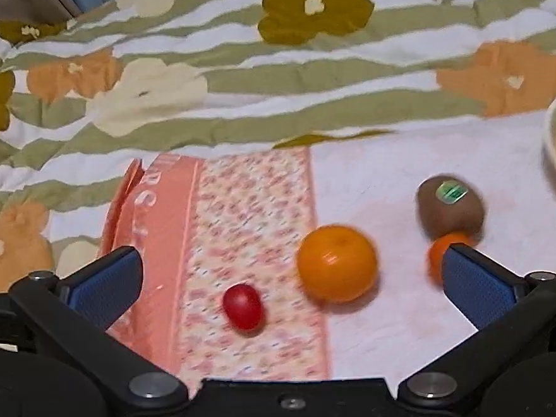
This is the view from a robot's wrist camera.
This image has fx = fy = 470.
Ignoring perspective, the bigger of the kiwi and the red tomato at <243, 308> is the kiwi.
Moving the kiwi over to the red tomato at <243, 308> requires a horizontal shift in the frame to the left.
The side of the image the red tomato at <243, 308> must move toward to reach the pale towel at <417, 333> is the right.
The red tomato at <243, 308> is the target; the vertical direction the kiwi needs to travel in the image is down.
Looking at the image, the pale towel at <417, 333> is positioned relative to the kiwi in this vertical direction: down.
